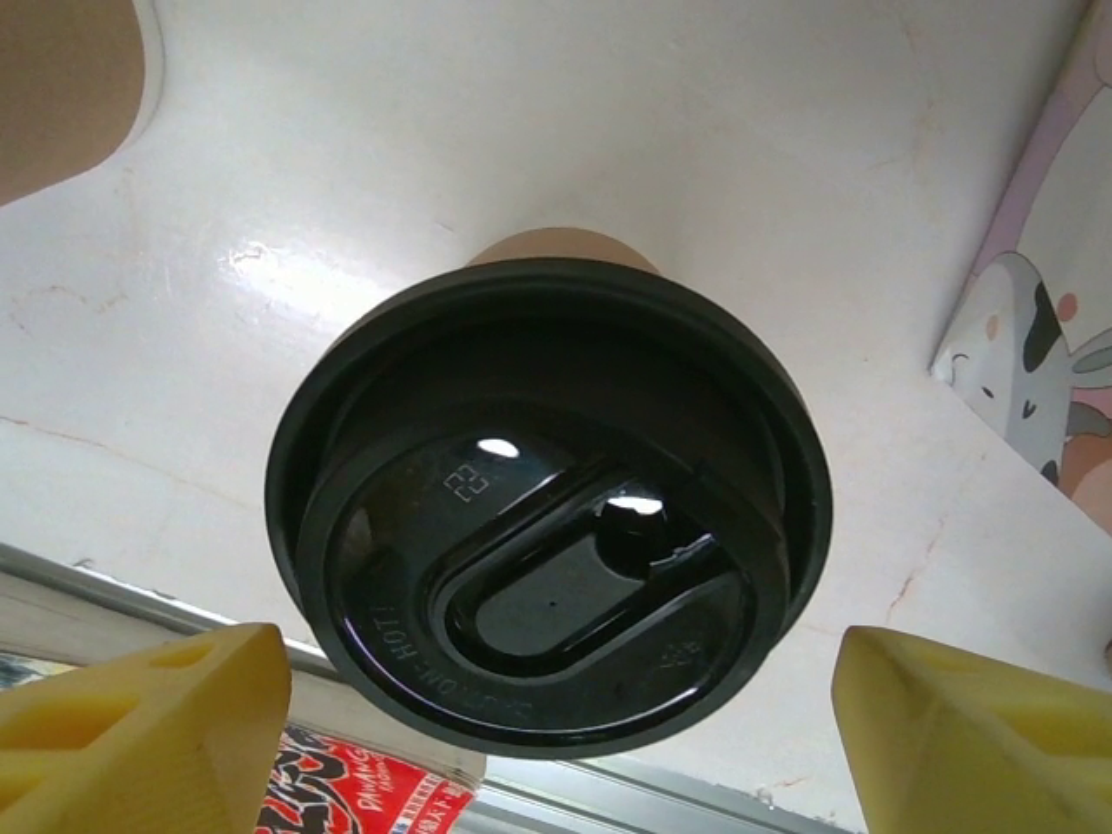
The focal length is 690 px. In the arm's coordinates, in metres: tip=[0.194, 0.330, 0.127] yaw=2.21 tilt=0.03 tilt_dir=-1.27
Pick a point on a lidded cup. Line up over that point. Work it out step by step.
Lidded cup: pixel (548, 504)
Going straight down, the gripper lands at: (563, 630)
Gap right in the image ≈ -0.003 m
Gap up in the image ≈ 0.023 m
Image right, in the arm's axes = (cos(yaw), sin(yaw)) = (cos(2.21), sin(2.21)) = (-0.597, 0.803)
Image up, in the arm's axes = (-sin(yaw), cos(yaw)) = (-0.803, -0.597)
Move = gap right × image right + gap up × image up = -0.003 × (-0.597, 0.803) + 0.023 × (-0.803, -0.597) = (-0.017, -0.016) m
Target = tip + move = (0.194, 0.330) + (-0.017, -0.016) = (0.177, 0.314) m
Distance to move = √((-0.017)² + (-0.016)²) = 0.023 m
Lined up before the move (within 0.02 m)? 0.023 ≥ 0.02, so no
